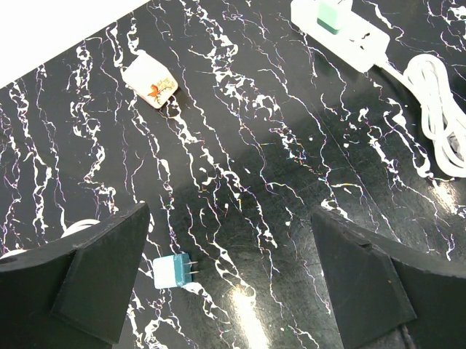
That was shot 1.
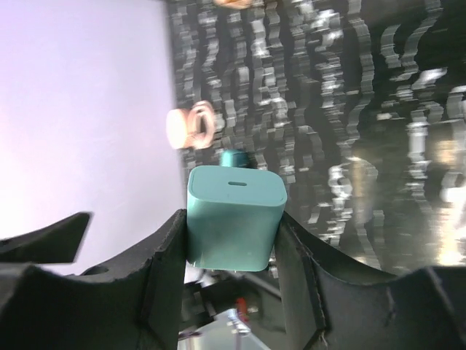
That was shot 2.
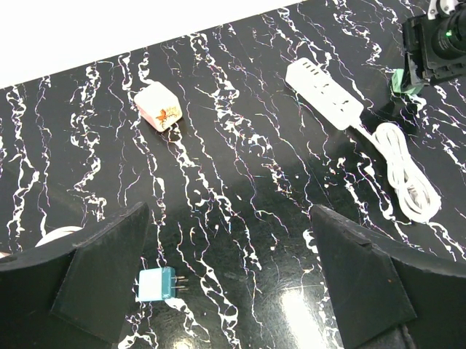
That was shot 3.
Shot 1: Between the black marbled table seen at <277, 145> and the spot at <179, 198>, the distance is 167 mm.
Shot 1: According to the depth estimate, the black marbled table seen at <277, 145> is 418 mm from the camera.
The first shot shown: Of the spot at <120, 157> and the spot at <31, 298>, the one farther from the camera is the spot at <120, 157>.
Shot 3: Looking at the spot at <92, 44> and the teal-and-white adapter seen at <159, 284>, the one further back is the spot at <92, 44>.
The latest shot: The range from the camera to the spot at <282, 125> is 516 mm.
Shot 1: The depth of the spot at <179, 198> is 431 mm.
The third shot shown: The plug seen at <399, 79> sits 518 mm from the camera.
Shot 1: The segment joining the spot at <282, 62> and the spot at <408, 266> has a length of 433 mm.
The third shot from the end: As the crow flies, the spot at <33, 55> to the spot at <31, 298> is 669 mm.
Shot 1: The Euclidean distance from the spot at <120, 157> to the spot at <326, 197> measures 334 mm.
